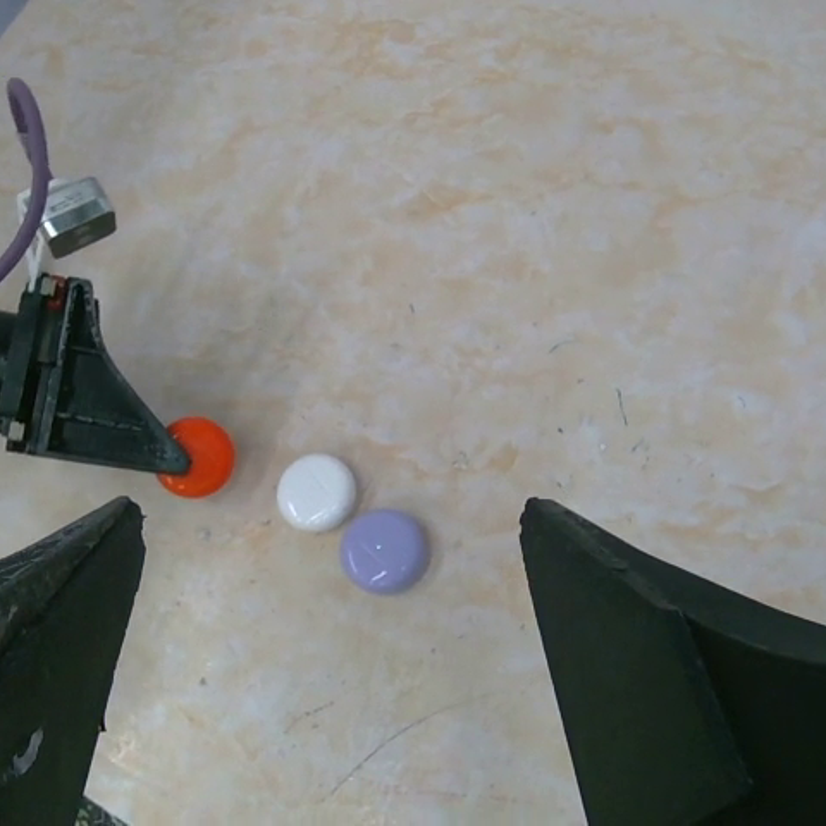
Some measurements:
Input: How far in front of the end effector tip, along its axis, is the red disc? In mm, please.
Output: 165 millimetres.
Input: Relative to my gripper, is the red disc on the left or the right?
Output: Left.
